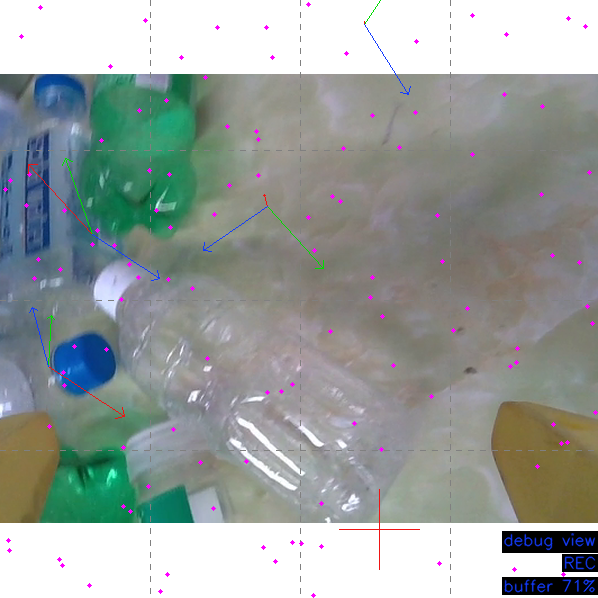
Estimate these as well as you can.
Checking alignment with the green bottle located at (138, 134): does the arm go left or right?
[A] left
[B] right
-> A
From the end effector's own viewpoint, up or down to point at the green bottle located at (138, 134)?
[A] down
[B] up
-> B
